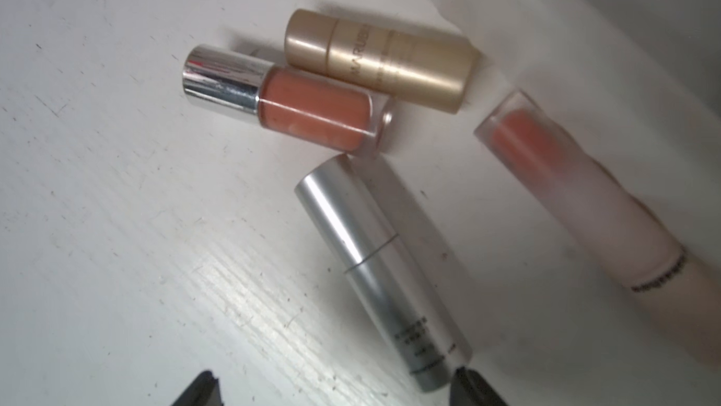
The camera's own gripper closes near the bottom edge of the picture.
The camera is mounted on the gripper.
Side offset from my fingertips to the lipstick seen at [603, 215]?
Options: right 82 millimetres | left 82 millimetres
right 82 millimetres
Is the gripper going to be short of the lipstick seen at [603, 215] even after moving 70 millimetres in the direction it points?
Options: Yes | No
No
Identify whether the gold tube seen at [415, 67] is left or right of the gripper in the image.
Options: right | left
right
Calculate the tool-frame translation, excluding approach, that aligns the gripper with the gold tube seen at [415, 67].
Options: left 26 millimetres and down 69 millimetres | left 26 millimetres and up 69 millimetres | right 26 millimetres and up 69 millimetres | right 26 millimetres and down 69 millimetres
right 26 millimetres and up 69 millimetres
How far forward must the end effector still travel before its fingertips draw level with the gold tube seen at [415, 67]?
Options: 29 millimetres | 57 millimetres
57 millimetres
